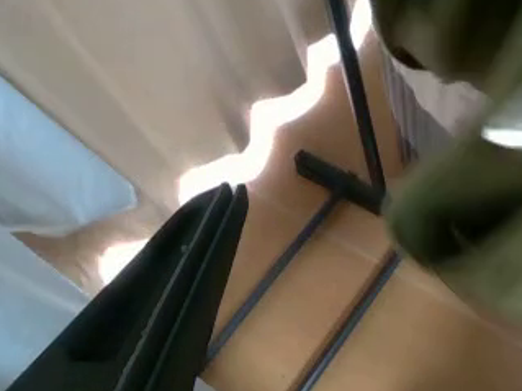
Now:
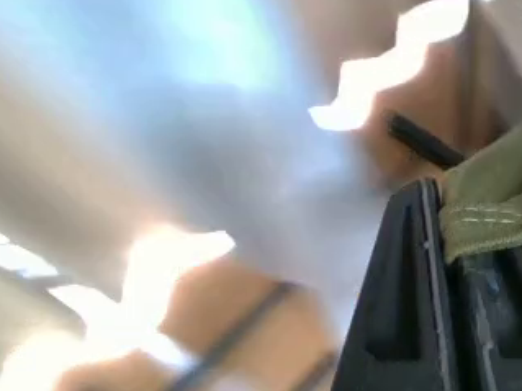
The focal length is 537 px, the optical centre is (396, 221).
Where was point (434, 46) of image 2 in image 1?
[332, 71]
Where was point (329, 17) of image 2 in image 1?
[205, 58]
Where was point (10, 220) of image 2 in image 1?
out of view
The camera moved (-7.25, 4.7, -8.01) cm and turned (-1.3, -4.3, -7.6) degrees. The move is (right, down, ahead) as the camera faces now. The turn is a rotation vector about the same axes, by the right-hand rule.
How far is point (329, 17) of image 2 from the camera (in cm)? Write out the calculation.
Match in image 1: (205, 58)
Lens distortion: small
Without the rotation = (205, 58) rotated by (1.3, 4.3, 7.6) degrees = (271, 27)
Disparity in x = 271 − 329 = -58 px
Pixels from centre = 271 − 396 = -125 px
Depth = (focal length × move right − pixels from centre × move ahead) / disparity = (537 × (-7.25) − (-125) × (-8.01)) / (-58) = (-3893.25 − 1001.25) / (-58) = -4894.5 / (-58) = 84.4 cm
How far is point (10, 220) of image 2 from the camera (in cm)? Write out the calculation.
Match in image 1: out of view, so can't triangulate
Estimated depth ≈ 68.3 cm
